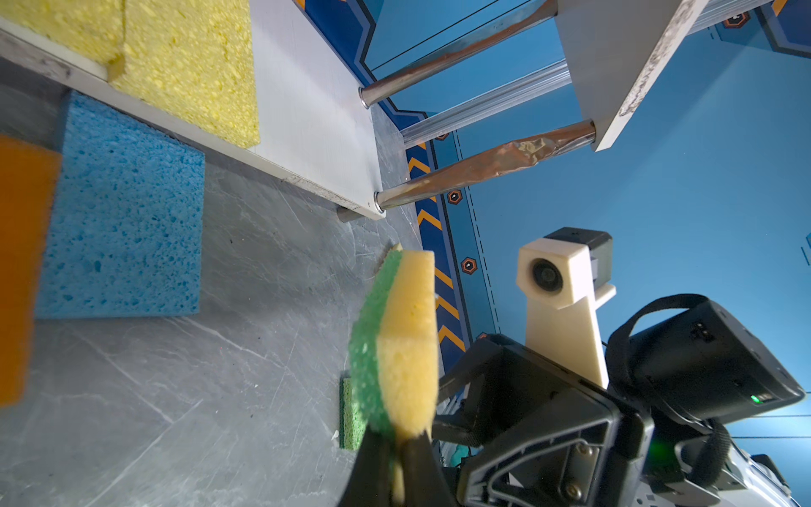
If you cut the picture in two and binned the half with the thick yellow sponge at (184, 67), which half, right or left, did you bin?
left
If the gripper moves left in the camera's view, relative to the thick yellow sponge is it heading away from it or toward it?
toward it
